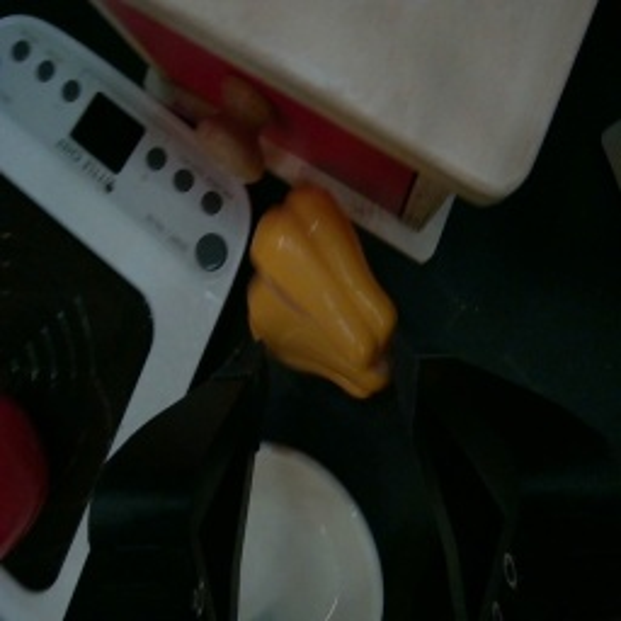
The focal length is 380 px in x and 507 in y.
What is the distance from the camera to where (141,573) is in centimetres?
6.7

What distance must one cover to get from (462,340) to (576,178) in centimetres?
6.9

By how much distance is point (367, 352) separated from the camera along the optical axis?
130 mm

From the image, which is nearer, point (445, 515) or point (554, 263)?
point (445, 515)

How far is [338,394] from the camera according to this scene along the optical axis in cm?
16.6

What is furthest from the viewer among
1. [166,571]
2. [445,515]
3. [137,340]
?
[137,340]

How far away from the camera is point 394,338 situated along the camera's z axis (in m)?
0.138

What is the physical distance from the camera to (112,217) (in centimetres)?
15.3

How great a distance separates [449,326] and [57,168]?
0.171 metres

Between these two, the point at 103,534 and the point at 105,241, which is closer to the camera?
the point at 103,534

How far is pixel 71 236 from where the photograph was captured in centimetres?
15.7

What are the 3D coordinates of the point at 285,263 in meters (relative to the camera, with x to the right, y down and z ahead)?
(-0.008, -0.012, 0.129)

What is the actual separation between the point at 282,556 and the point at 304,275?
0.307 ft

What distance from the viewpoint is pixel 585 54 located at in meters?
0.157

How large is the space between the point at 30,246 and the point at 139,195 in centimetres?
5.2

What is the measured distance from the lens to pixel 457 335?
0.161 meters

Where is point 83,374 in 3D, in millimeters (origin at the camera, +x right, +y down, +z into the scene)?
(-93, 19, 155)

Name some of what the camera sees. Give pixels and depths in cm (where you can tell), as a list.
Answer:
- white board (411, 88)
- white scale (107, 158): 15.6 cm
- squash (323, 292): 12.9 cm
